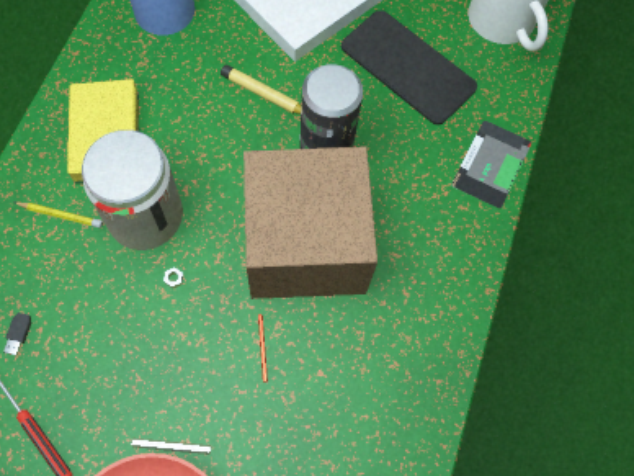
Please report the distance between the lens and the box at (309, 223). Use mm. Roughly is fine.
637 mm

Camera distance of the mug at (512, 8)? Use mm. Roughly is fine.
766 mm

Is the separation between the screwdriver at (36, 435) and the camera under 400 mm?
nope

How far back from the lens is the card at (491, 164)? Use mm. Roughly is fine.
771 mm

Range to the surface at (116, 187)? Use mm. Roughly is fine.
620 mm

